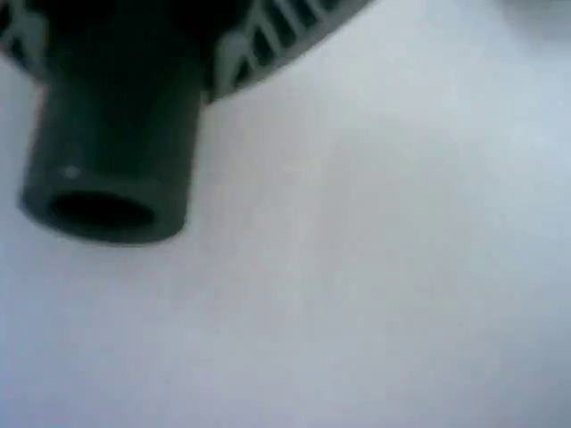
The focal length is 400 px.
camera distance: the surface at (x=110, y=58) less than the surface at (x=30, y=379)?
Yes.
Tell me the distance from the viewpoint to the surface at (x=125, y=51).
Roughly 6.3 centimetres.
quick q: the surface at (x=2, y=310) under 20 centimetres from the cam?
Yes.
